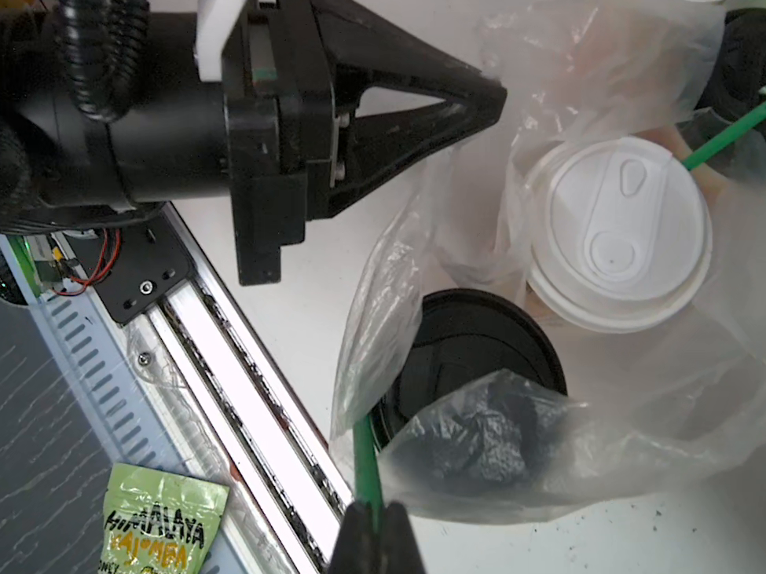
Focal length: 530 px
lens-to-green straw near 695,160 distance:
0.242 m.
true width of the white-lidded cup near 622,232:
0.079 m.
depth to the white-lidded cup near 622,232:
0.238 m.
